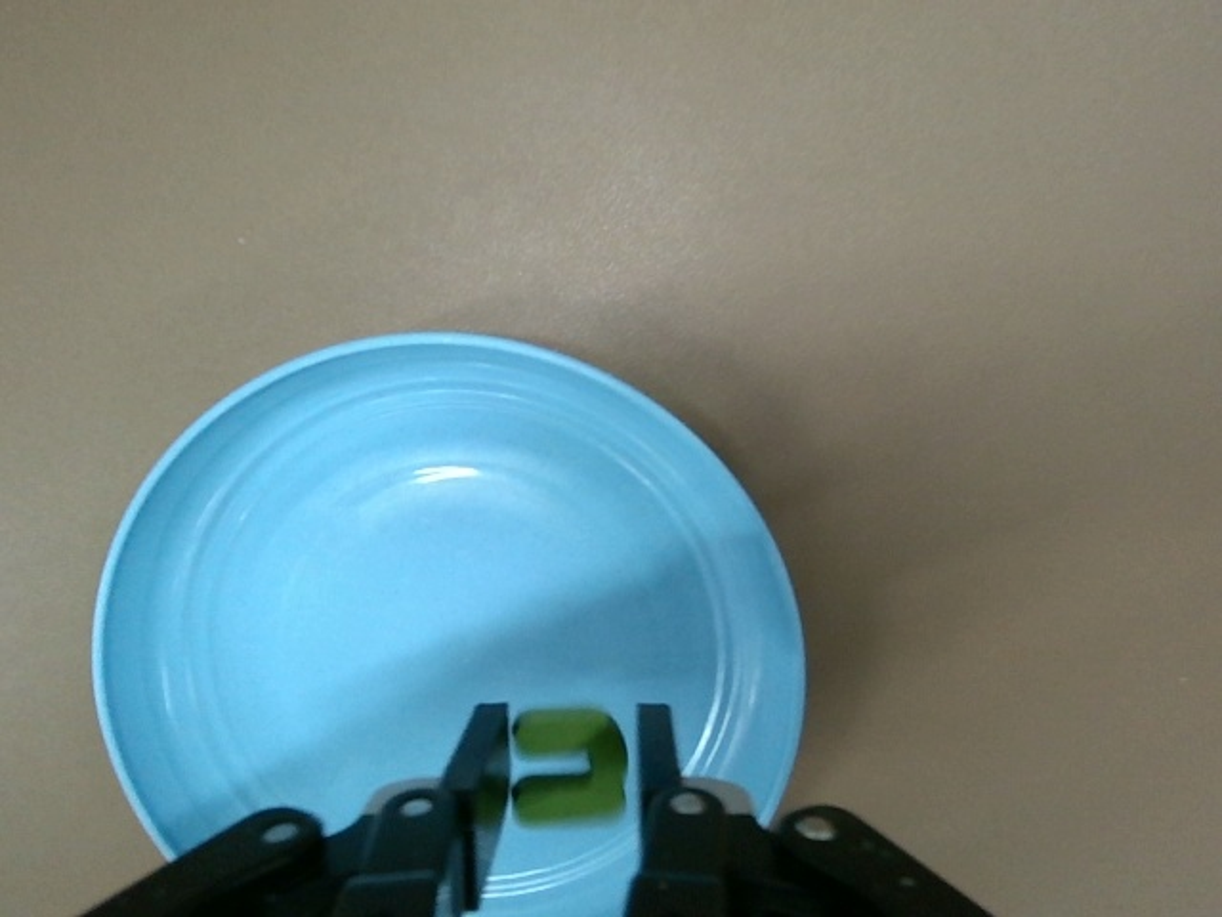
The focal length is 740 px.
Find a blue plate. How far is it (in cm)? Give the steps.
Location: (409, 530)
Opposite edges: (97, 607), (781, 563)
Apparent size = √((781 - 97)² + (607 - 563)²) = 685 px
Real size ≈ 18.6 cm
Depth = focal length × real size / apparent size = 740 × 18.6 / 685 = 20.1 cm
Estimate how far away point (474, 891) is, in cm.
12.8
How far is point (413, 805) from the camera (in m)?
0.117
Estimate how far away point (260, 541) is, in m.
0.216
